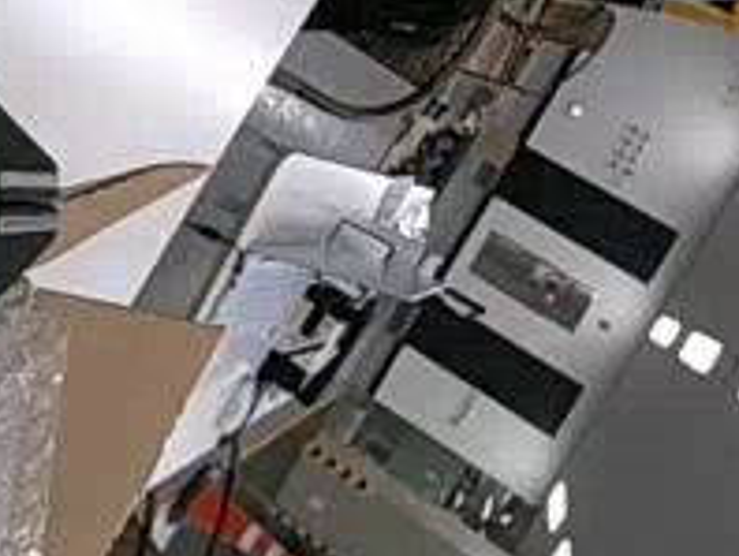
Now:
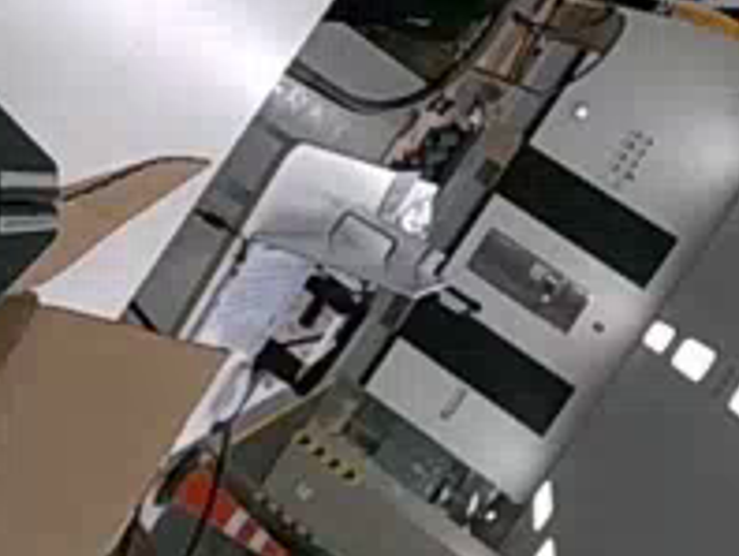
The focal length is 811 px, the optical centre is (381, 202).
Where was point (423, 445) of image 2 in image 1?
[435, 452]
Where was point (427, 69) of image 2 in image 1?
[416, 73]
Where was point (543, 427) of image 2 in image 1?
[553, 428]
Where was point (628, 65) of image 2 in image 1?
[620, 61]
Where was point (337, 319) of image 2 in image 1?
[338, 326]
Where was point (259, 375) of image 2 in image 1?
[263, 386]
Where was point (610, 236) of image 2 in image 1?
[610, 234]
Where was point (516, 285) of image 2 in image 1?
[519, 286]
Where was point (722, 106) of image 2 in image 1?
[716, 98]
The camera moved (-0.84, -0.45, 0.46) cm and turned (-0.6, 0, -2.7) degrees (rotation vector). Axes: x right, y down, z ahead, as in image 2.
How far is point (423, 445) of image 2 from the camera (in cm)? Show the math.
In image 1: (435, 452)
Lens distortion: small
With the camera's turn undone = (435, 452) rotated by (0.6, 0, 2.7) degrees = (423, 445)
Parallax in x = 423 - 423 = 0 px, too small to triangulate
Depth ~ 973.1 cm
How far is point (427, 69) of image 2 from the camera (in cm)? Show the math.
In image 1: (416, 73)
Lens distortion: small
With the camera's turn undone = (416, 73) rotated by (0.6, 0, 2.7) degrees = (422, 66)
Parallax in x = 422 - 427 = -5 px, too small to triangulate
Depth ~ 141.4 cm
